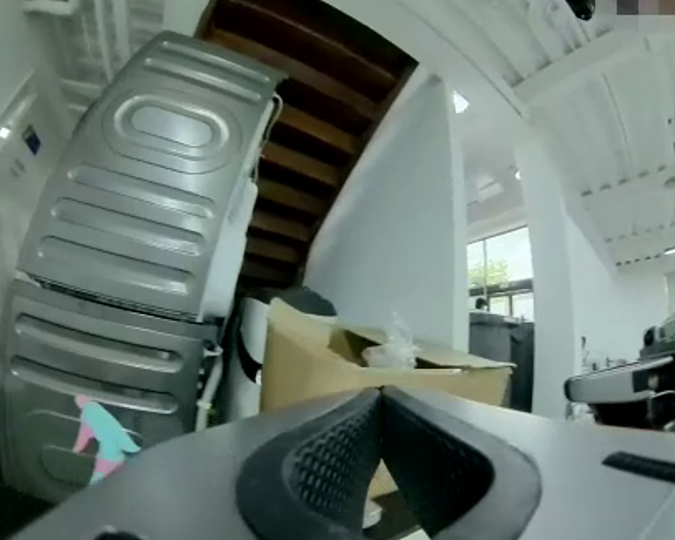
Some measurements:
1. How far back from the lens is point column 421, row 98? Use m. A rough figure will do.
1.45 m
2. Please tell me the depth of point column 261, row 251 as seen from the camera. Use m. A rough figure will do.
2.31 m
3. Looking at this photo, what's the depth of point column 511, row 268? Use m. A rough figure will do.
3.30 m
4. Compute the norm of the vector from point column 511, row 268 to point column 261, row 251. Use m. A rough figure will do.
3.50 m
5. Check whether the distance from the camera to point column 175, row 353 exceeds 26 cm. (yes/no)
Yes
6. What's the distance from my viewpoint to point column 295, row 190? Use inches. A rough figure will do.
80 in
